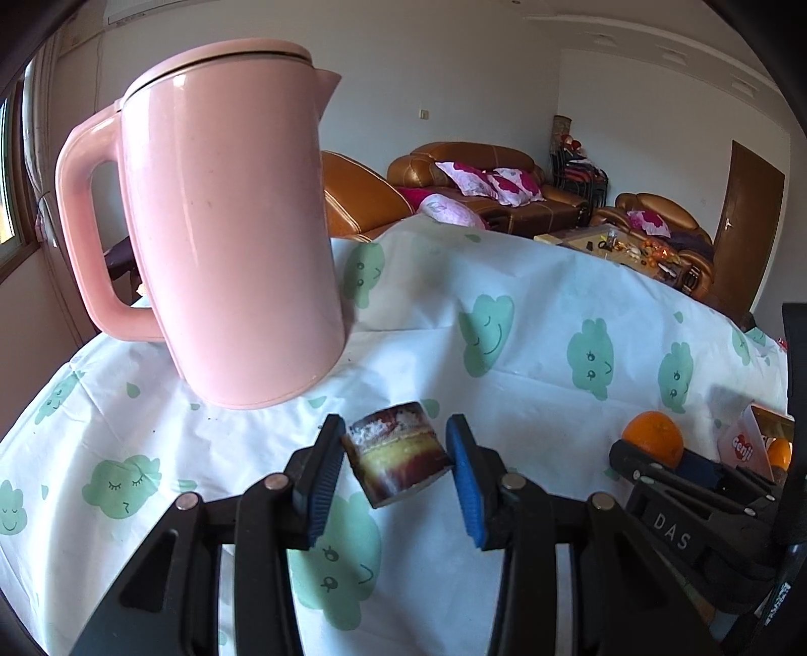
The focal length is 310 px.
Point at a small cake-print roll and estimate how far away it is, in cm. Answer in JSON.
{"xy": [396, 452], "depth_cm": 9.4}
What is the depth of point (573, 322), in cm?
21.7
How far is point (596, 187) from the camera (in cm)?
289.7
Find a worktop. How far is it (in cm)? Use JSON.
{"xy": [530, 353], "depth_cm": 21.4}
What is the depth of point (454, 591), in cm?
10.4
